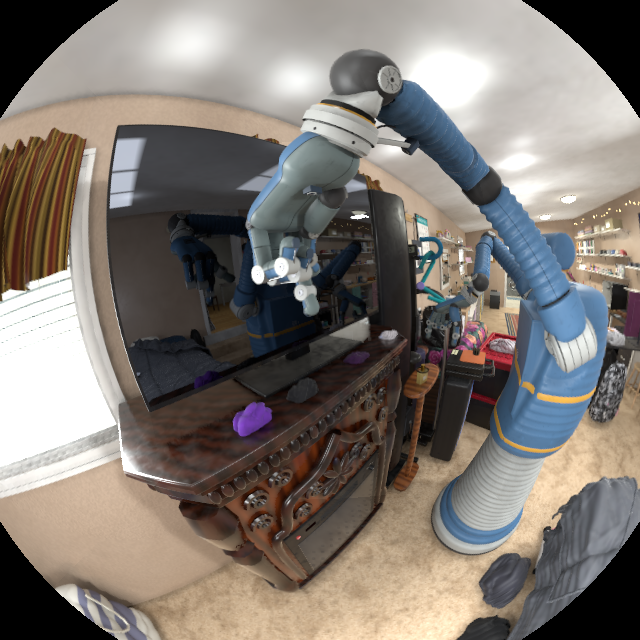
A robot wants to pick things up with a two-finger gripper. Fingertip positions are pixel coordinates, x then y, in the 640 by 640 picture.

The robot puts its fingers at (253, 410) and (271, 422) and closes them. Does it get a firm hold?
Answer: Yes

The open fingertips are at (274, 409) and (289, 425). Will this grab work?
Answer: No

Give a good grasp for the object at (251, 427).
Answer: [[231, 421], [274, 419]]

